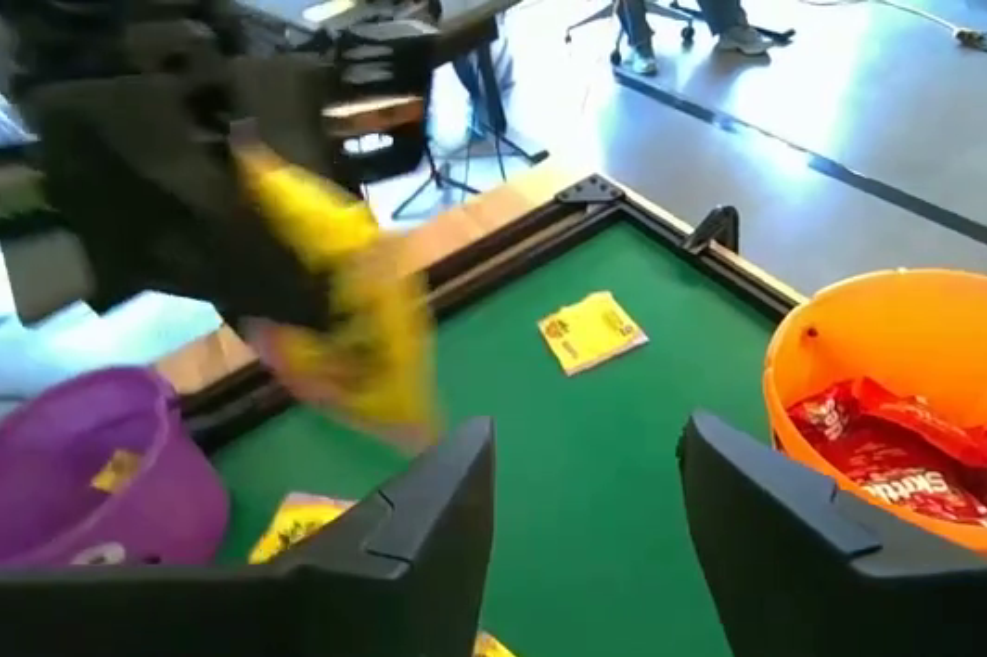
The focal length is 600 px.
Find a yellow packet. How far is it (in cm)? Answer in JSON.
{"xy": [590, 333], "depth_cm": 56.9}
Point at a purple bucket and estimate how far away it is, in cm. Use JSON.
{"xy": [26, 513], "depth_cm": 44.3}
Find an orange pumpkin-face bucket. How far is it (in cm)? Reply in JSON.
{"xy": [961, 340], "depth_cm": 37.3}
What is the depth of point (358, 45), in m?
0.21
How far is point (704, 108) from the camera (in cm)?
258.9
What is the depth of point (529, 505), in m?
0.46
